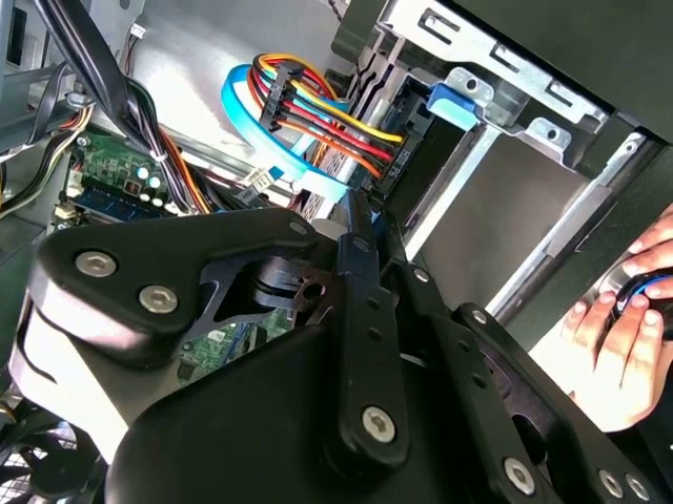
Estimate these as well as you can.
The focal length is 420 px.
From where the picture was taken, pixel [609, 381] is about 36.7cm away.
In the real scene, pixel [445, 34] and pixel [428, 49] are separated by 0.6cm, point to point.
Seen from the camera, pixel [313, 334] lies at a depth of 8.7cm.
